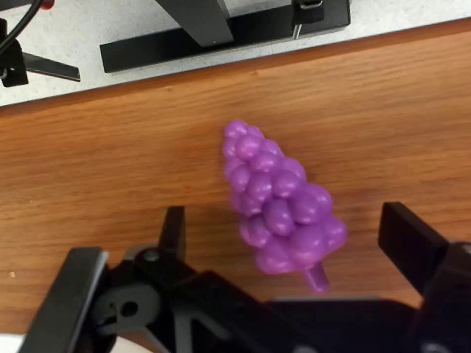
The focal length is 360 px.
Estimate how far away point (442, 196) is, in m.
0.16
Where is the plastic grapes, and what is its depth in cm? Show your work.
Location: (278, 211)
Edges: (234, 120), (325, 290)
Apparent size = sqrt((325 - 234)^2 + (290 - 120)^2) = 193 px
True size ≈ 8.6 cm
Distance from the camera = focal length * true size / apparent size = 360 * 8.6 / 193 = 16.0 cm
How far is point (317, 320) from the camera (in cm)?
8.8
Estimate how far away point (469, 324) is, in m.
0.08
